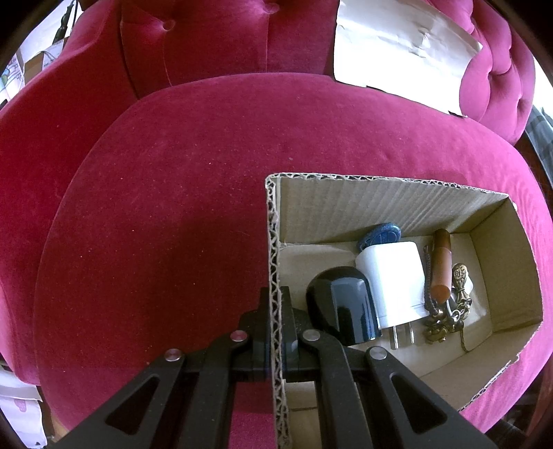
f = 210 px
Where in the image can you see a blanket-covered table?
not in the image
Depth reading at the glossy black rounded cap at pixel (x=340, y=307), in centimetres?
9.6
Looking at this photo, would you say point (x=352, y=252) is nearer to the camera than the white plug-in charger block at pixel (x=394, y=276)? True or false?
false
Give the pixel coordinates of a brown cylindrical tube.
(x=442, y=263)
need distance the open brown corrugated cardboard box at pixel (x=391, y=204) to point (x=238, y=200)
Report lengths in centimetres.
10.9
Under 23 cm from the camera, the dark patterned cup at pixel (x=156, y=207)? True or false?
dark patterned cup not found
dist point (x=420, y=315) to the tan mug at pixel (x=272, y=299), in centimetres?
no tan mug visible
